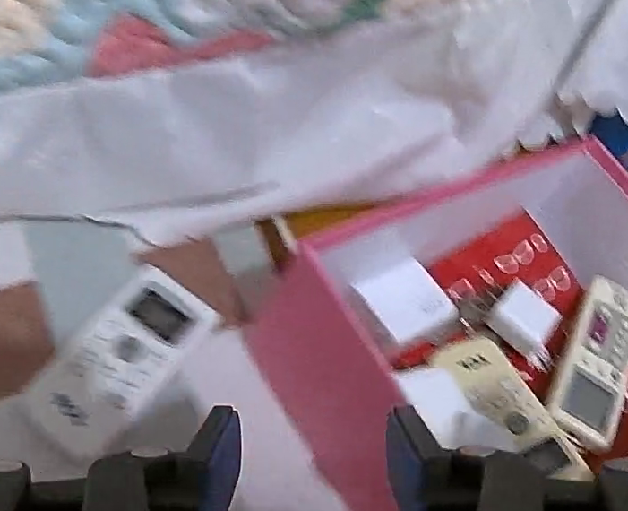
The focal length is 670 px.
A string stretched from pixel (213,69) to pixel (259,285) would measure 144 mm.
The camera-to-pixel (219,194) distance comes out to 440 mm.
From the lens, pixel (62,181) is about 385 mm away.
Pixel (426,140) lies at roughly 509 mm from the camera.
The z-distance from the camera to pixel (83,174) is 389 mm.
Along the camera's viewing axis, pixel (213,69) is 378 mm out.
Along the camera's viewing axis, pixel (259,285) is 444 mm out.
